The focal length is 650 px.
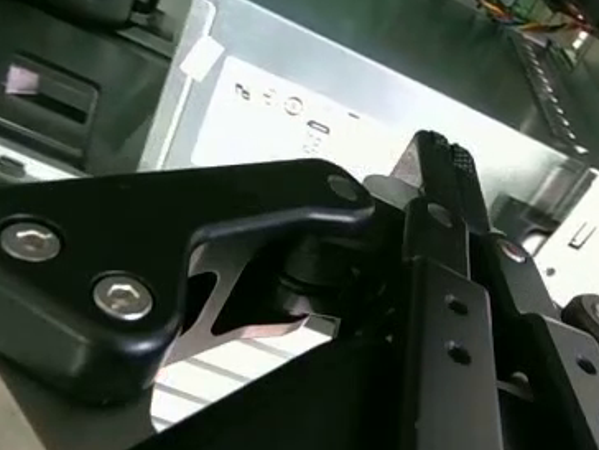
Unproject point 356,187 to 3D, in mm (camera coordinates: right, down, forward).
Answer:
(11, -7, 120)

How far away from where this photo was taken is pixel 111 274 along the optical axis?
0.080 meters

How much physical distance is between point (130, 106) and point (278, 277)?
22.5cm

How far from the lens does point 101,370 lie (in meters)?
0.073

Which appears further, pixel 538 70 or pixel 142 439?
pixel 538 70

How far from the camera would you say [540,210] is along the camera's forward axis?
8.66 inches

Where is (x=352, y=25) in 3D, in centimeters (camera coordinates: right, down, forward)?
(1.9, -6.9, 22.5)

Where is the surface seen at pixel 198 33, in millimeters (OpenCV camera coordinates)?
(-31, -60, 209)

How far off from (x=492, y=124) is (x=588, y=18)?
0.053 meters

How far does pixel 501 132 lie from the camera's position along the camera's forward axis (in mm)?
210

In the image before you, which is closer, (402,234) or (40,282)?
(40,282)

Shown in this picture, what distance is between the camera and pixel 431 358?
79 mm

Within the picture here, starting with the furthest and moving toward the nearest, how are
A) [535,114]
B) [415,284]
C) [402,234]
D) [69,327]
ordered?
1. [535,114]
2. [402,234]
3. [415,284]
4. [69,327]

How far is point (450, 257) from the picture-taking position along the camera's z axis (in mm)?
109

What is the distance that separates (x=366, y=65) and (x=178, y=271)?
139 mm

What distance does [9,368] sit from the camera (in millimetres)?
78

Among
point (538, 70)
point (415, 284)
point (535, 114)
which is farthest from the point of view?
point (538, 70)

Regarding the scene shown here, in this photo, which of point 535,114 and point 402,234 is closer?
point 402,234

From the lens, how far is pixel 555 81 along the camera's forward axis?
28.0cm

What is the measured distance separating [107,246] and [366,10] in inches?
7.57

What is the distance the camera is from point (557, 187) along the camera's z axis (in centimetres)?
21.6

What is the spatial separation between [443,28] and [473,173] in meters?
0.151
